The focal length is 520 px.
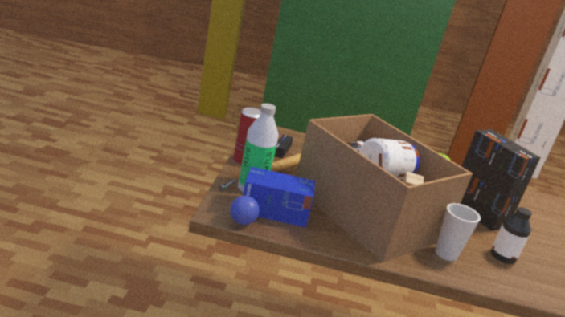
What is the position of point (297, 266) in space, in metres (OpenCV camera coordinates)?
(0.062, 0.431, 2.067)

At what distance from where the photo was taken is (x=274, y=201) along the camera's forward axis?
3.408ft

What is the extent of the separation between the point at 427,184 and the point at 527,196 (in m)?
0.620

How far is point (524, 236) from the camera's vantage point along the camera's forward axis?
1055mm

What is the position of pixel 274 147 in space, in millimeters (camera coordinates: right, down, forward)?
(-17, -24, 1100)

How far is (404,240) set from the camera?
39.81 inches

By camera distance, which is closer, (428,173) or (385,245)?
(385,245)

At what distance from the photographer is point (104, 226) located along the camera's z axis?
6.737 ft

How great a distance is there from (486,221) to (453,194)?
229mm

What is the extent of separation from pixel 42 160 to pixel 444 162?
1945 millimetres

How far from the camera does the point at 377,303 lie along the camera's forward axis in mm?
1953

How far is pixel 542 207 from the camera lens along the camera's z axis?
4.508 feet

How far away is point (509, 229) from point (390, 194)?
297 mm

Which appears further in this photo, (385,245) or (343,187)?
(343,187)

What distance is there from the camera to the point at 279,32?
2676mm

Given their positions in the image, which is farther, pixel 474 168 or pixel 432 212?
pixel 474 168

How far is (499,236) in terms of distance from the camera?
1087mm
